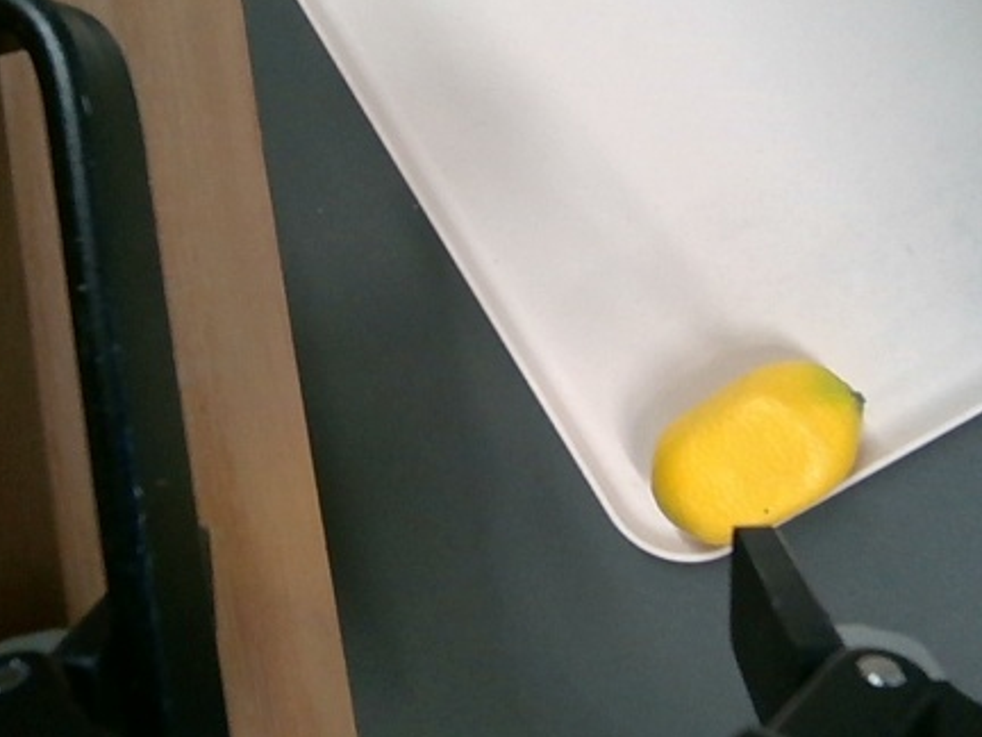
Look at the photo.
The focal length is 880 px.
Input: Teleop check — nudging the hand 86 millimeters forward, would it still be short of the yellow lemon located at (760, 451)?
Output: yes
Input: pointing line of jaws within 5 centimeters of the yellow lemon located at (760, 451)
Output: no
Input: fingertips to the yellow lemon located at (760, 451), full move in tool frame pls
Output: 94 millimeters right, 41 millimeters down and 152 millimeters forward
